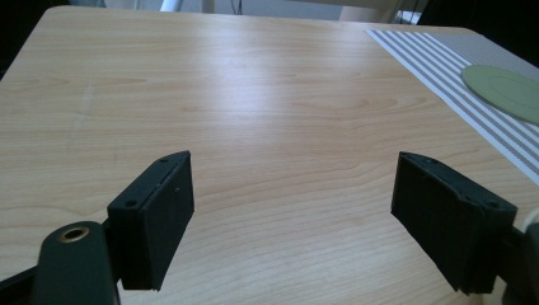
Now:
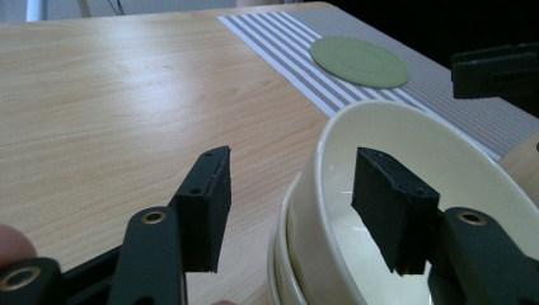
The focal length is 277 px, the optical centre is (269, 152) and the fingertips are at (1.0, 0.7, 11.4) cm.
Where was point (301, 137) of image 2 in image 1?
[467, 160]
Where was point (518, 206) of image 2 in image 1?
out of view
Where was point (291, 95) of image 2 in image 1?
[450, 117]
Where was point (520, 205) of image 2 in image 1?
out of view
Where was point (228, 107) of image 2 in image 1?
[390, 116]
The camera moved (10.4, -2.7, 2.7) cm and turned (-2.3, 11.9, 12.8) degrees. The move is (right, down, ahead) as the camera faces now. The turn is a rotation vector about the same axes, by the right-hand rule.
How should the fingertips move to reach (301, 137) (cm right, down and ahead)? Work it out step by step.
In image 1: (467, 160)
Lens distortion: small
With the camera's turn undone = (467, 160) rotated by (2.3, -11.9, -12.8) degrees = (387, 115)
Disparity in x = 387 - 301 = 86 px
Pixels from centre = 387 - 269 = 118 px
Depth = (focal length * move right - pixels from centre * move ahead) / disparity = (277 * 10.4 - 118 * 2.7) / 86 = (2880.8 - 318.6) / 86 = 2562.2 / 86 = 29.8 cm
Right of the camera = (x - centre x) * depth / focal length = (301 - 269) * 29.8 / 277 = 3.4 cm
Down from the camera = (y - centre y) * depth / focal length = (137 - 152) * 29.8 / 277 = -1.6 cm
Offset = (right, down, depth) - fingertips = (3.4, -1.6, 29.8) - (1.0, 0.7, 11.4) = (2.4, -2.3, 18.4) cm
Between the fingers? no
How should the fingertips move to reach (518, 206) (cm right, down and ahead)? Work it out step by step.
In image 1: out of view, so can't triangulate
Depth by eye ≈ 14.0 cm
Right of the camera = (x - centre x) * depth / focal length = (518 - 269) * 14.0 / 277 = 12.6 cm
Down from the camera = (y - centre y) * depth / focal length = (206 - 152) * 14.0 / 277 = 2.7 cm
Offset = (right, down, depth) - fingertips = (12.6, 2.7, 14.0) - (1.0, 0.7, 11.4) = (11.6, 2.0, 2.6) cm
Between the fingers? no
